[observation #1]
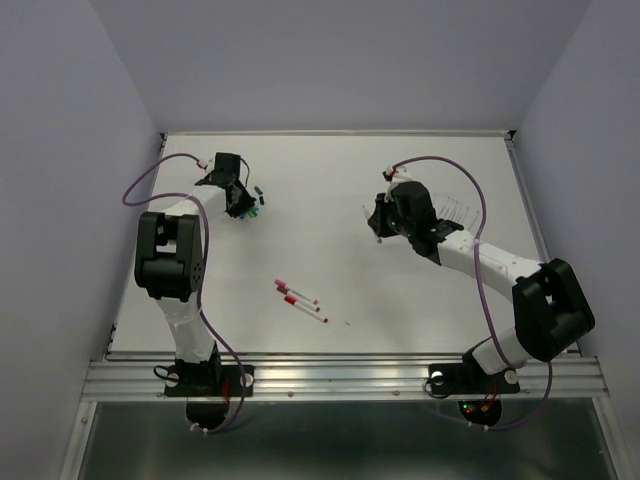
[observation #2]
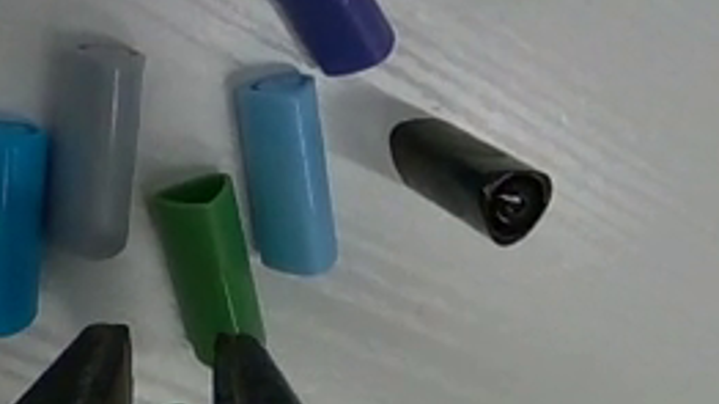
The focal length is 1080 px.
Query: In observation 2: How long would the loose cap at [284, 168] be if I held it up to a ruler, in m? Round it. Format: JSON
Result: {"value_m": 0.03}
